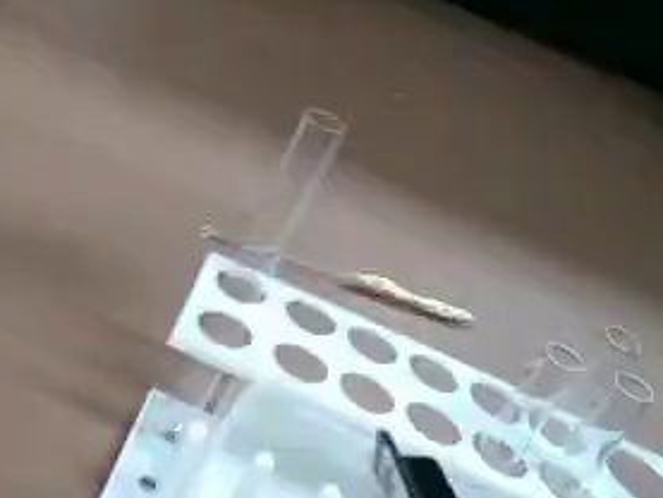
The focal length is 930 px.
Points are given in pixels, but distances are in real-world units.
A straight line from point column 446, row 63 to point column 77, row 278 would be 76.8 centimeters long.
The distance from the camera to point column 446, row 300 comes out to 67.4 centimeters.
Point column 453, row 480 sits 36.6 centimeters from the camera.
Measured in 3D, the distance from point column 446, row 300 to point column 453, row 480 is 31.4 centimeters.
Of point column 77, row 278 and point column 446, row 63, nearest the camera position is point column 77, row 278.
